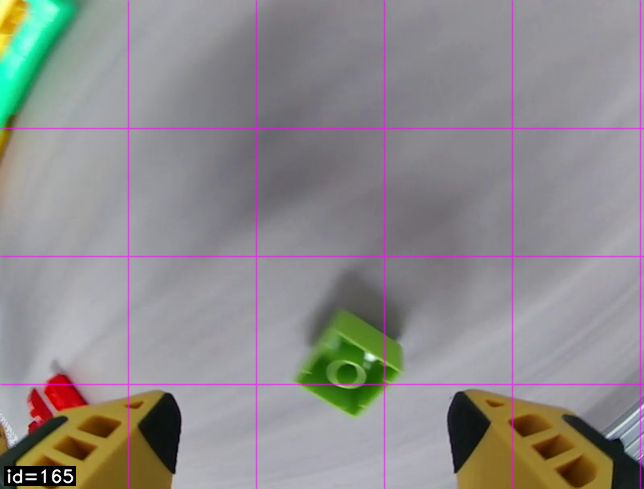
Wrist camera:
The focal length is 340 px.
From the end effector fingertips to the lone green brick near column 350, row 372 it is 37 mm.
